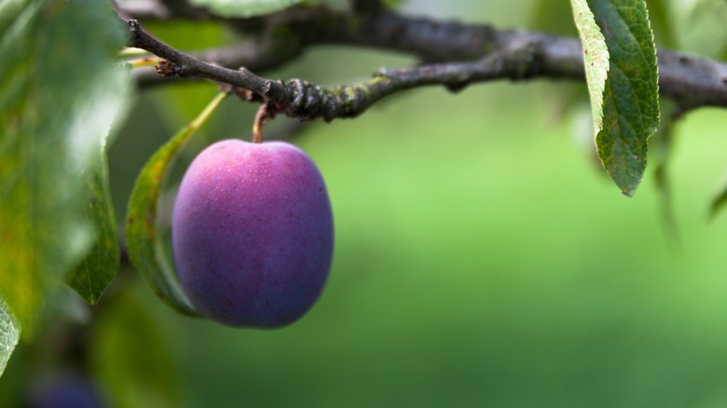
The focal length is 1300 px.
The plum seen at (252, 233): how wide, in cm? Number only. 3.8
